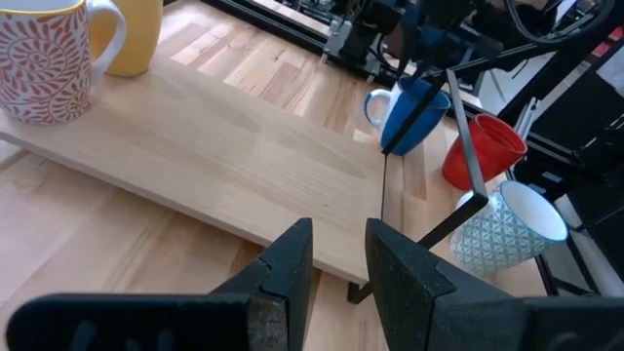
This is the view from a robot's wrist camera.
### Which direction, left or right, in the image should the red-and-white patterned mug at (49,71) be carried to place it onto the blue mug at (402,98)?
Right.

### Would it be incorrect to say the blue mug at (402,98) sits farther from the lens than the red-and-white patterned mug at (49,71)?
No.

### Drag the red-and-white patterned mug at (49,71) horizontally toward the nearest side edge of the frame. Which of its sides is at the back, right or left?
Right.

